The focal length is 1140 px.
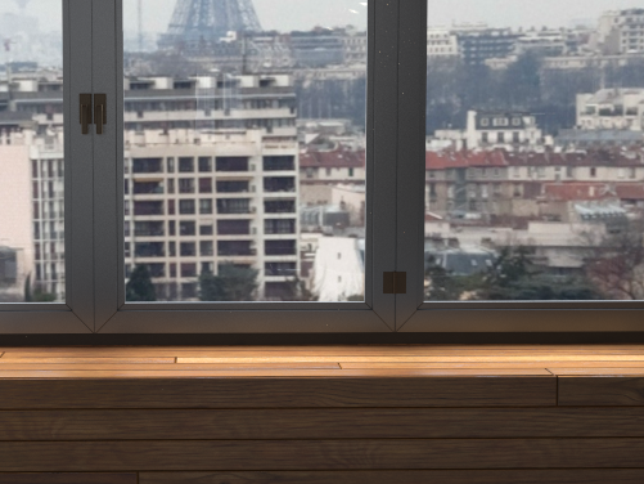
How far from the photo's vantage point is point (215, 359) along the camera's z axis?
3.42 m

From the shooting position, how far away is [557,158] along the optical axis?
12.2ft

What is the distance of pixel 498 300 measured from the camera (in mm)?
3742

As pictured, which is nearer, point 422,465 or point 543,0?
point 422,465

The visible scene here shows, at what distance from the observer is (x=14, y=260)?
140 inches

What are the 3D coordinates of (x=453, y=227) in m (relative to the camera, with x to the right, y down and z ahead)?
(0.42, -0.05, 3.70)

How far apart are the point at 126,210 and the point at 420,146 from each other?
0.96m

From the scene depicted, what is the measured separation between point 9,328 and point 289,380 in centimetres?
97

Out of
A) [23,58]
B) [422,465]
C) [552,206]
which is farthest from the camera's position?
[552,206]

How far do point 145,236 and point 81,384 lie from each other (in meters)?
0.62

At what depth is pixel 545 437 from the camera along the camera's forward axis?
3.32 meters

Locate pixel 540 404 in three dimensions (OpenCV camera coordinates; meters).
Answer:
(0.61, 0.46, 3.30)

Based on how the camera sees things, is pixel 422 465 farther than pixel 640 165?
No

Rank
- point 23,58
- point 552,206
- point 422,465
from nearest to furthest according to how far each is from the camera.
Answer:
point 422,465 → point 23,58 → point 552,206

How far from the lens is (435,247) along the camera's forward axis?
3.70 meters

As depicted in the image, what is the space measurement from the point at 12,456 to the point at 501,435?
4.53 feet

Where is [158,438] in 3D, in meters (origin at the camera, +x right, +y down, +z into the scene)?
(-0.46, 0.55, 3.20)

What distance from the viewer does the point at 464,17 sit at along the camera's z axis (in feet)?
11.9

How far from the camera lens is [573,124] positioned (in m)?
3.71

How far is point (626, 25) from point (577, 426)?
1.29 metres

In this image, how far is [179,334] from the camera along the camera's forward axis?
363 centimetres

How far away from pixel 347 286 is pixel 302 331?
0.67ft

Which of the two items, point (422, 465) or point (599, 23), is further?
point (599, 23)
